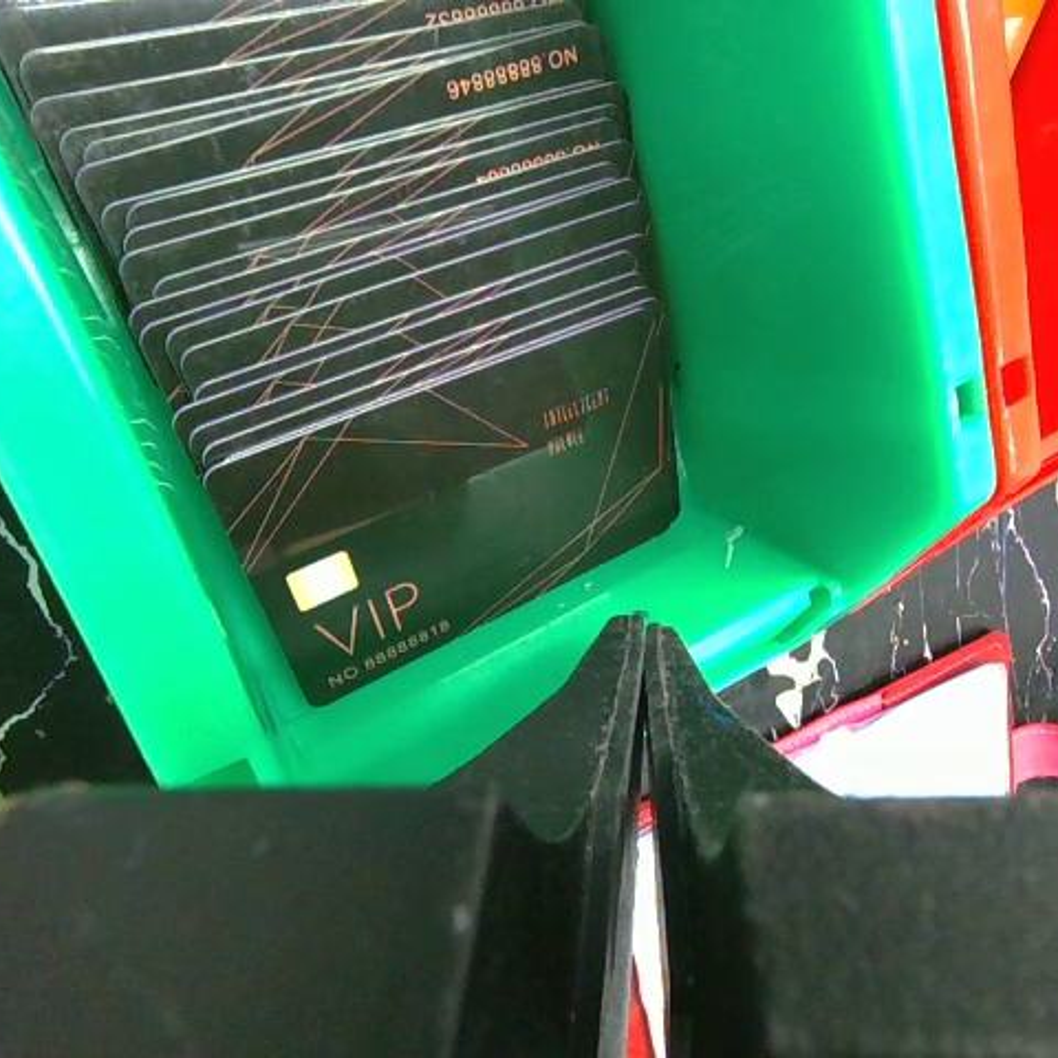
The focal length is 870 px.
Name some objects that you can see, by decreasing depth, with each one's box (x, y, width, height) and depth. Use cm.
- black VIP card: [229, 306, 450, 399], 15.7 cm
- black VIP card: [176, 251, 474, 205], 15.6 cm
- black VIP card: [139, 198, 509, 194], 15.2 cm
- black VIP card: [77, 26, 527, 192], 14.9 cm
- black VIP card: [168, 165, 471, 227], 14.4 cm
- black VIP card: [119, 121, 498, 179], 14.1 cm
- black VIP card: [117, 84, 511, 150], 13.4 cm

